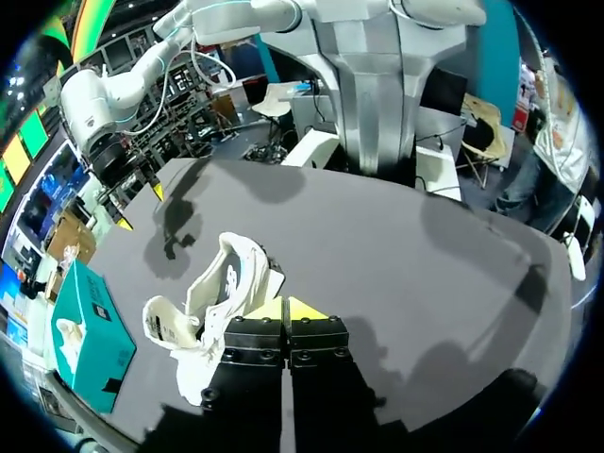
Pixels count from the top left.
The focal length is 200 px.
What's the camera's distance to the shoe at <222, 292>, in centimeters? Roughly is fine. 29 centimeters
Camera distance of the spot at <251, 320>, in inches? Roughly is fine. 4 inches
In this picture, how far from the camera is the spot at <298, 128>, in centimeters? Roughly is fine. 123 centimeters
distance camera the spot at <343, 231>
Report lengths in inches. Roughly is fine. 14 inches
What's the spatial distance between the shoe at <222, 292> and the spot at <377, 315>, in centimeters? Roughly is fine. 24 centimeters
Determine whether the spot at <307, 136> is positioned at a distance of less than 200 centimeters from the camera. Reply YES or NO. YES
